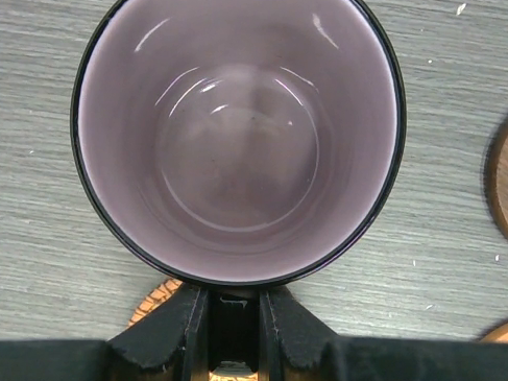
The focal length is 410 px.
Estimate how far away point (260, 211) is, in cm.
14.2
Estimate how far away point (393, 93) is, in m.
0.104
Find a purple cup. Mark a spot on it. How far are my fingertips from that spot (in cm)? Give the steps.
Where the fingertips would meet: at (231, 274), depth: about 14.9 cm
Purple cup: at (240, 111), depth: about 14.2 cm
Ahead = object depth - fingertip depth = 14.2 - 14.9 = -0.7 cm
Right of the fingertips: about 0.3 cm
Down from the fingertips: about -5.8 cm
Total distance = sqrt(ahead^2 + right^2 + down^2) = sqrt((-0.7)^2 + 0.3^2 + (-5.8)^2) = 5.8 cm
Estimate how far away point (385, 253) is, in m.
0.206
